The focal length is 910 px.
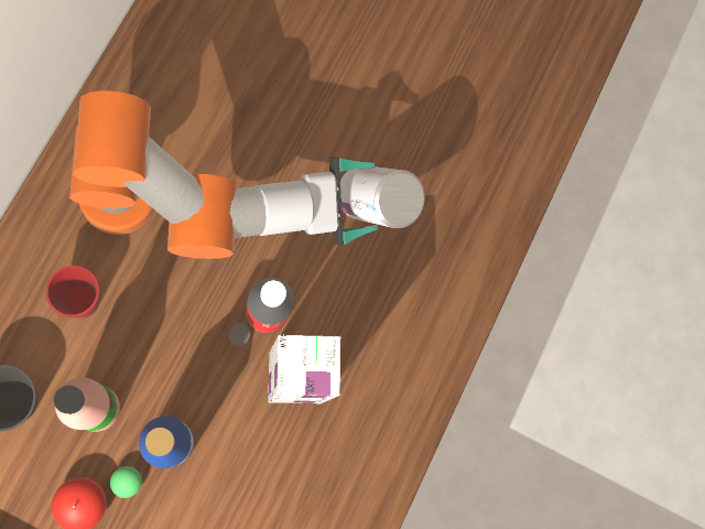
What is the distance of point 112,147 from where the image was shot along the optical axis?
956 millimetres

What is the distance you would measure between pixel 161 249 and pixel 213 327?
0.424 feet

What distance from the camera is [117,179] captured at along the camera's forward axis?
0.995m

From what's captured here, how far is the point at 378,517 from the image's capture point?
1.201m

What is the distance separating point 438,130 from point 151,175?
483mm

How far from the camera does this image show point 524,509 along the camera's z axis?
2.015 metres

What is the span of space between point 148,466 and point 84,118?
0.469 m

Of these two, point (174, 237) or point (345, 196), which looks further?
point (345, 196)

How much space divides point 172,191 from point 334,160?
0.746ft

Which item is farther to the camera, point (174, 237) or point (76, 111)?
point (76, 111)

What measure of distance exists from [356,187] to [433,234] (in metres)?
0.166

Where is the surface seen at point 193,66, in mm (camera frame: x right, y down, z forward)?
(-228, -283, 1288)

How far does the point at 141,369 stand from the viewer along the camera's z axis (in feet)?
3.920

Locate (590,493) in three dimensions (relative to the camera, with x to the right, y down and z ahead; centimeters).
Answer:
(53.0, 50.8, 204.3)

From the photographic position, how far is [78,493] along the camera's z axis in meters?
1.098

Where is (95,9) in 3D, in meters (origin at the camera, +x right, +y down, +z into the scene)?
(-0.483, -0.479, 1.680)

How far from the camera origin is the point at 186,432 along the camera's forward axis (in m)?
1.047

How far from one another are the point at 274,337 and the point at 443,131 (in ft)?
1.272

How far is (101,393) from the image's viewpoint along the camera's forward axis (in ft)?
3.411

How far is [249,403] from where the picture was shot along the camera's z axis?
3.958 feet
